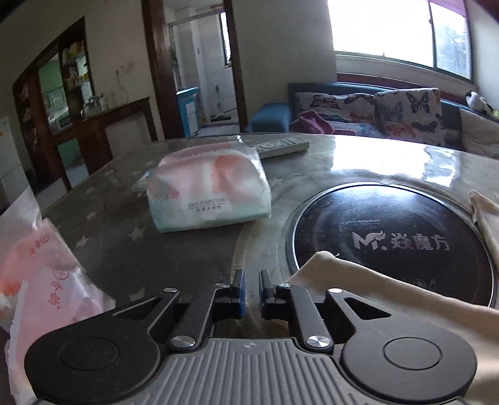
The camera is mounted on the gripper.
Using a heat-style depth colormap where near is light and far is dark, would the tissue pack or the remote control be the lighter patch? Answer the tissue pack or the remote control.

the tissue pack

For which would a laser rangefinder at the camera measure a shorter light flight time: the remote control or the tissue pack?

the tissue pack

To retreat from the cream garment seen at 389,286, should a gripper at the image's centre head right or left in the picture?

left

